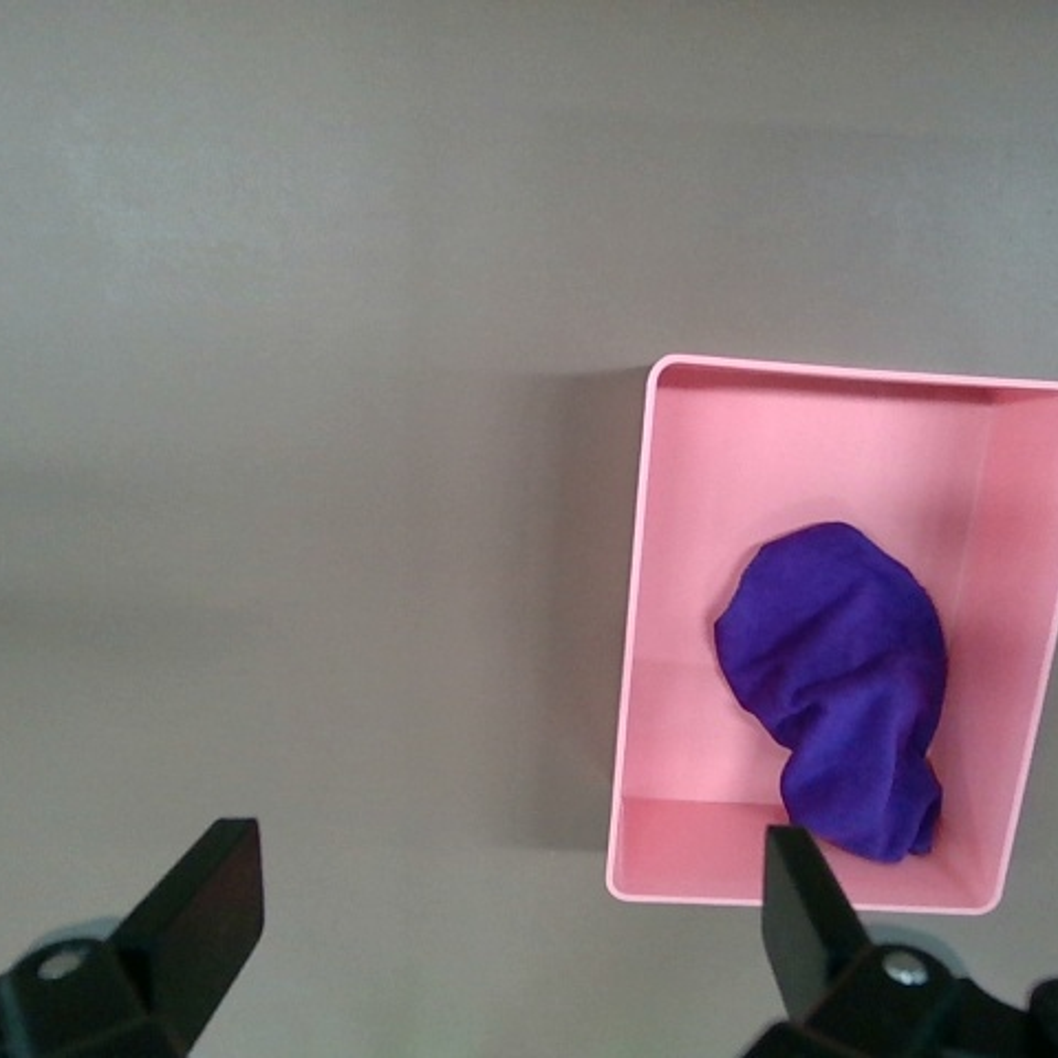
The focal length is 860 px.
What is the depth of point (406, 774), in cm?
59.4
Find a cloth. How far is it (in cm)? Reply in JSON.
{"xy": [838, 673], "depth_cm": 55.4}
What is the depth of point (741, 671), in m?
0.564
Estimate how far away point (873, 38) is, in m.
0.486
